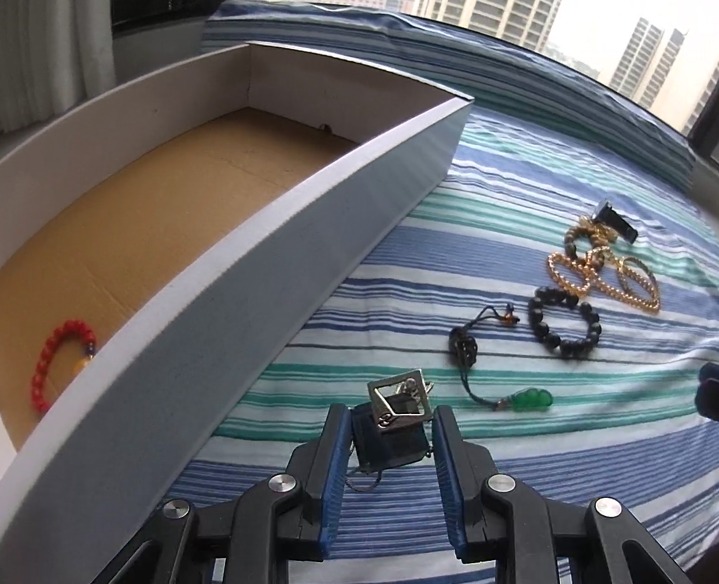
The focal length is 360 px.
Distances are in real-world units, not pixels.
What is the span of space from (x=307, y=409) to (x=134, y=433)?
10.5cm

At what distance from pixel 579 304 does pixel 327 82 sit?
0.364 metres

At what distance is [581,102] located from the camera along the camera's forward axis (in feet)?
1.889

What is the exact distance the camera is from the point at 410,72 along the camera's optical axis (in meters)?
0.574

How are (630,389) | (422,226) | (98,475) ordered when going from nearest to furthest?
(98,475)
(630,389)
(422,226)

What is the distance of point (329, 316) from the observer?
0.795 feet

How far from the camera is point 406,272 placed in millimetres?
278

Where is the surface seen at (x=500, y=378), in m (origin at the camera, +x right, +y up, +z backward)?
(0.097, -0.059, -0.228)

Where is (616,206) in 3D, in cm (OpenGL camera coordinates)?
(40.0, 14.6, -44.8)

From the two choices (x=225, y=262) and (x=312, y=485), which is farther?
(x=225, y=262)

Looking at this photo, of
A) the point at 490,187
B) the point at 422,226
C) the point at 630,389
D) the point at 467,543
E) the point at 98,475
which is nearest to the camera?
the point at 467,543

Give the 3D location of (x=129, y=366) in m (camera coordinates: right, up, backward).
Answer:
(-0.078, -0.023, -0.100)

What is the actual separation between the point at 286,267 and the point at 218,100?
1.210ft

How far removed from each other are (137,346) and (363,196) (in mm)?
153

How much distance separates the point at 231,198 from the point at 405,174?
0.160 m

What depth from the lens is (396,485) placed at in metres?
0.175

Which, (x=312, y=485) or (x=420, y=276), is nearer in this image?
(x=312, y=485)

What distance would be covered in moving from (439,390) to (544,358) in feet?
0.312

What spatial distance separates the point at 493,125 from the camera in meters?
0.539

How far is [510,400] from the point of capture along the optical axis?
0.217 m

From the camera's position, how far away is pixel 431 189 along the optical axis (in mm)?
354

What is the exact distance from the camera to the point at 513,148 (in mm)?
486

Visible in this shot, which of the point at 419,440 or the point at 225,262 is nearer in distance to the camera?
the point at 419,440
